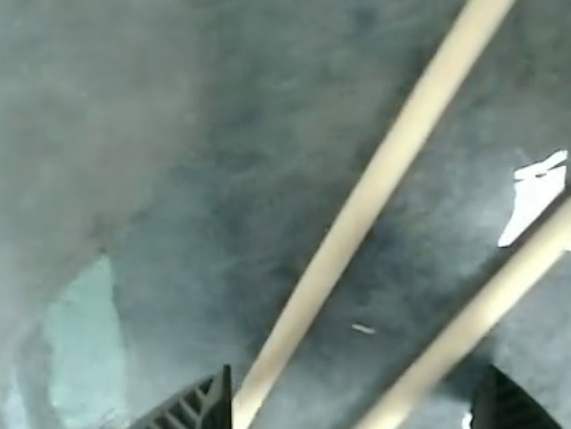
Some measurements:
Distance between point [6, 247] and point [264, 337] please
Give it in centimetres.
5.7

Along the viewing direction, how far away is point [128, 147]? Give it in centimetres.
11.4

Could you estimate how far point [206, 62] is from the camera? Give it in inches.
4.1

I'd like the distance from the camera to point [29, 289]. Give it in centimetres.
13.1

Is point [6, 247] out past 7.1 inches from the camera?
No.

